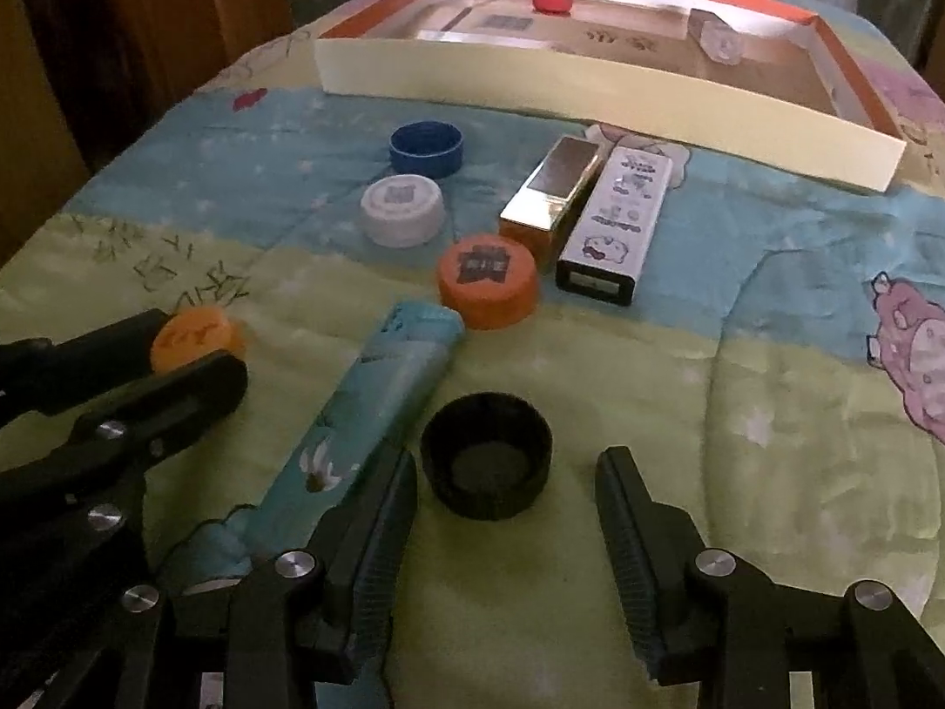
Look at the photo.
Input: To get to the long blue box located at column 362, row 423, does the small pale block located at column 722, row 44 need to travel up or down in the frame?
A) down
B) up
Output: A)
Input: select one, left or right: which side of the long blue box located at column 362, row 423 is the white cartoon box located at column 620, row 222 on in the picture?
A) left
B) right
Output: B)
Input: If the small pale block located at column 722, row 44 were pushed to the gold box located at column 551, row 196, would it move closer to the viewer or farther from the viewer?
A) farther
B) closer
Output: B)
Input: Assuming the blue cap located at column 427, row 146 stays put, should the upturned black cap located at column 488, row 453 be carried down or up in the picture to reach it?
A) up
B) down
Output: A)
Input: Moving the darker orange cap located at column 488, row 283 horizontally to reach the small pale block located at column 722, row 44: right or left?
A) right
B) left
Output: A)
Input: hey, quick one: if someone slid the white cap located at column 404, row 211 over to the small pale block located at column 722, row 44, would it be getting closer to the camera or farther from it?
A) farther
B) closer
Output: A)
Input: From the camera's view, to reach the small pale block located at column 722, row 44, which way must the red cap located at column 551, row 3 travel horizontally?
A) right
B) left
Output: A)
